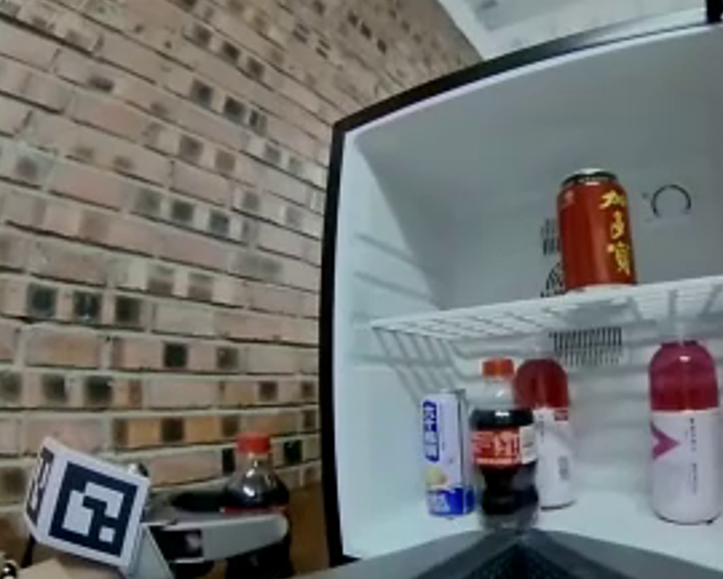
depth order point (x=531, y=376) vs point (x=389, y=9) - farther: point (x=389, y=9)
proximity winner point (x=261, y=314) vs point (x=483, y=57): point (x=261, y=314)
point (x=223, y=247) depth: 79.4 centimetres
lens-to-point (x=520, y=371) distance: 41.2 centimetres
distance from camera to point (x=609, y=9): 154.7 centimetres
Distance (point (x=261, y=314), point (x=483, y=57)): 159.6 centimetres
